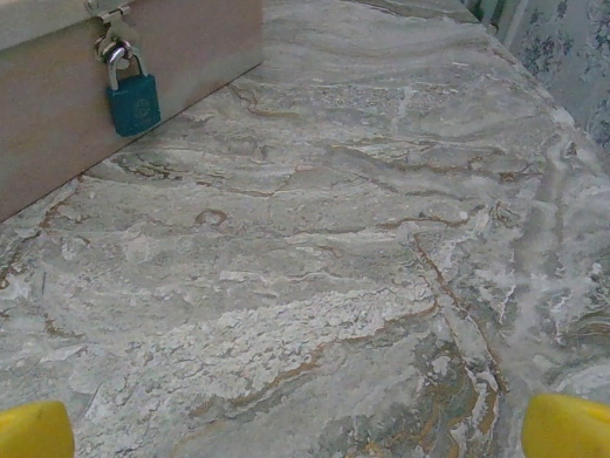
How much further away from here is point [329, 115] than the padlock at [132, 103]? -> 5.4 cm
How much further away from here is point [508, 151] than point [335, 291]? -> 7.5 cm
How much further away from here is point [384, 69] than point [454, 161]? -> 6.4 cm
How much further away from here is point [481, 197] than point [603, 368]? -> 6.3 cm
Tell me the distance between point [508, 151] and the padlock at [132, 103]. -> 20.9 cm
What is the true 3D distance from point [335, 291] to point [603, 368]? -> 10.9 cm
